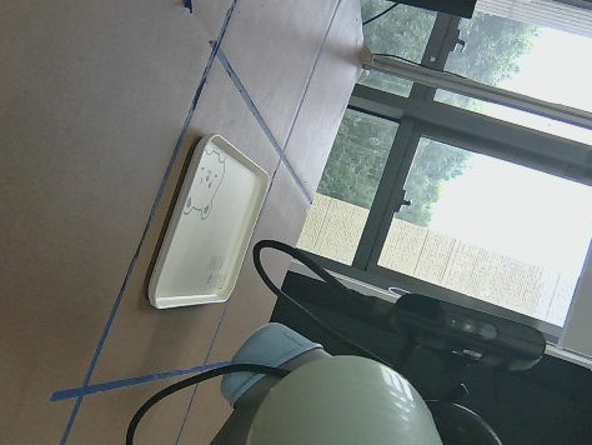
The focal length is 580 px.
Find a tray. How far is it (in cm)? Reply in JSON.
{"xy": [224, 190], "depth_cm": 81.4}
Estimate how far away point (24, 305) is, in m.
0.46
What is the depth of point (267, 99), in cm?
86.4
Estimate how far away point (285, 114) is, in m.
0.97
